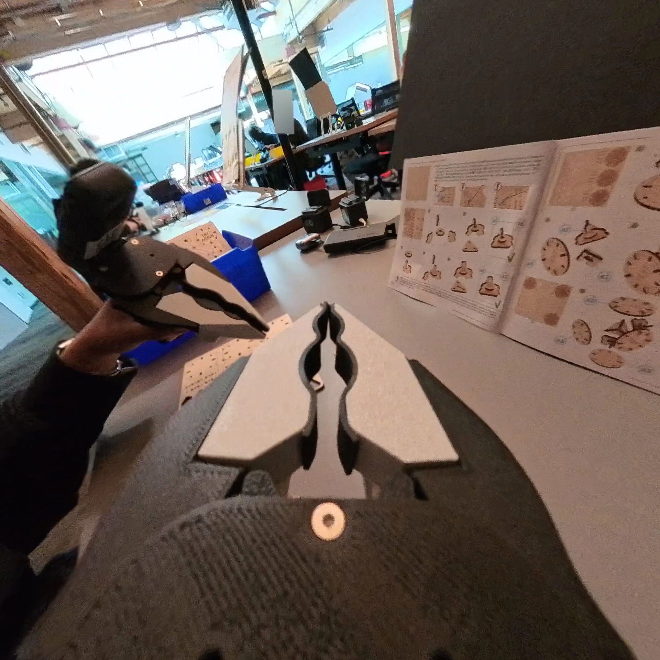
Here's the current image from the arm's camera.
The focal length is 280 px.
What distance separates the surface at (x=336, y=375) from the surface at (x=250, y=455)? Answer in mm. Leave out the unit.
257

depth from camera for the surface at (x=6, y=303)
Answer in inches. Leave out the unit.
152.7

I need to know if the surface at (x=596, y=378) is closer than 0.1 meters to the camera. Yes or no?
no

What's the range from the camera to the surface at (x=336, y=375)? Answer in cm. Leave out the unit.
31.9

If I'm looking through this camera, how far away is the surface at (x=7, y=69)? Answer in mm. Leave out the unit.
3885

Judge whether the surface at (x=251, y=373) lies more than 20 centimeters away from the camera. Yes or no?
no

